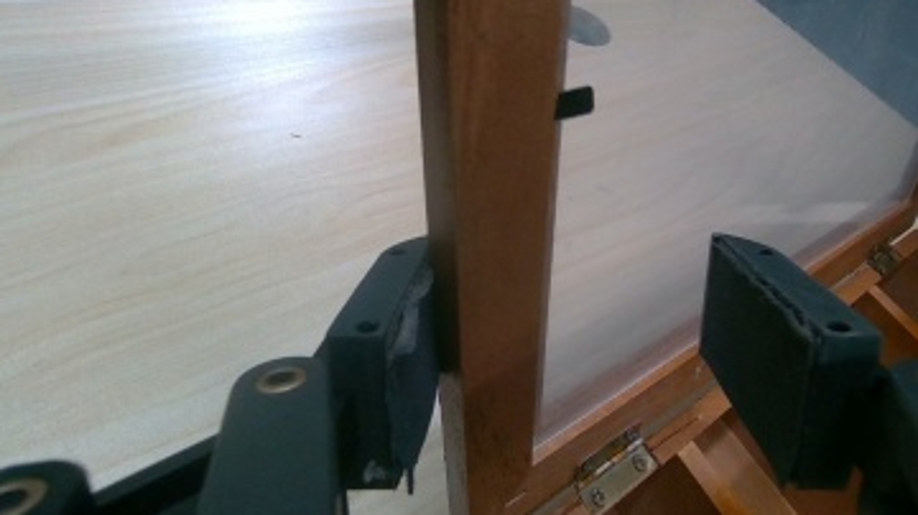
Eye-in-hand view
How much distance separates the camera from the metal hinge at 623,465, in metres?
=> 0.141 metres, roughly.
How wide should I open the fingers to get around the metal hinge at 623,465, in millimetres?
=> It's about 11 millimetres across.
